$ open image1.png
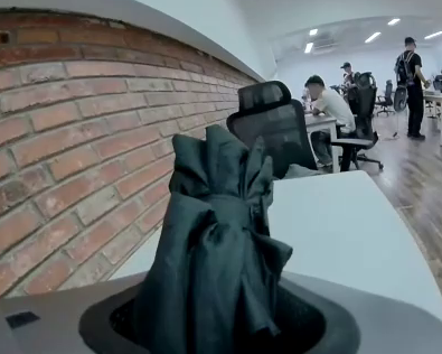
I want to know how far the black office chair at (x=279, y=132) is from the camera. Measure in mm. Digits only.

996

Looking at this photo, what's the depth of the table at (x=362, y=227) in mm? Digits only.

249

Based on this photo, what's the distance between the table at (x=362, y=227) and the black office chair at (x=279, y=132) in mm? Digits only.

837

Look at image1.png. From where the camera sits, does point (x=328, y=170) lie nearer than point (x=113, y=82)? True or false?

false

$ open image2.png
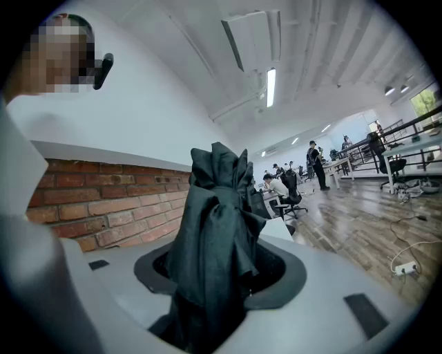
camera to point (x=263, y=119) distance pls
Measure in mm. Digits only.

2936

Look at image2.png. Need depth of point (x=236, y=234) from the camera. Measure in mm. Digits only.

69

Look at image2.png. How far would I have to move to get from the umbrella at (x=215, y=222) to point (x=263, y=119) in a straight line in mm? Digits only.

3713

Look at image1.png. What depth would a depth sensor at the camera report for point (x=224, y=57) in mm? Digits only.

1054

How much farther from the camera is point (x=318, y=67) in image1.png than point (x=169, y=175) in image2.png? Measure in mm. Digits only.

2558

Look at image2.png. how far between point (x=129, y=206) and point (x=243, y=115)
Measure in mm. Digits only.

3128

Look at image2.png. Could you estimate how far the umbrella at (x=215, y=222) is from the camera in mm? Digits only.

71

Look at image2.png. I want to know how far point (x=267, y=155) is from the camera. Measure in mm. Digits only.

4446

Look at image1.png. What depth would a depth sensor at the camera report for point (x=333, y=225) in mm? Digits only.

284

